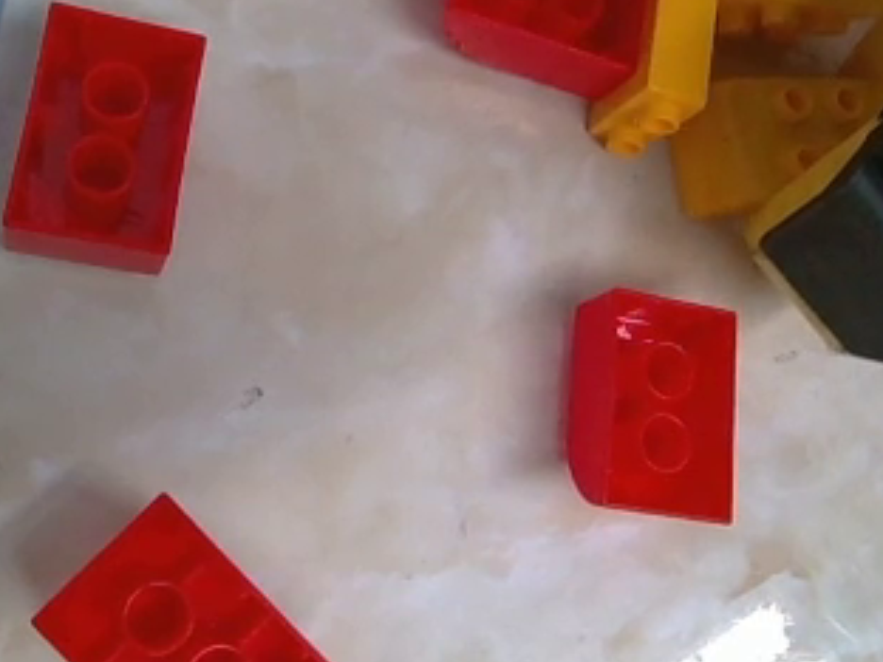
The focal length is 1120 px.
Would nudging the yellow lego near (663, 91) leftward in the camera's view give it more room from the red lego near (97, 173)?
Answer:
No
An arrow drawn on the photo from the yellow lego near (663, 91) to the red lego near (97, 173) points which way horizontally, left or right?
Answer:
Left
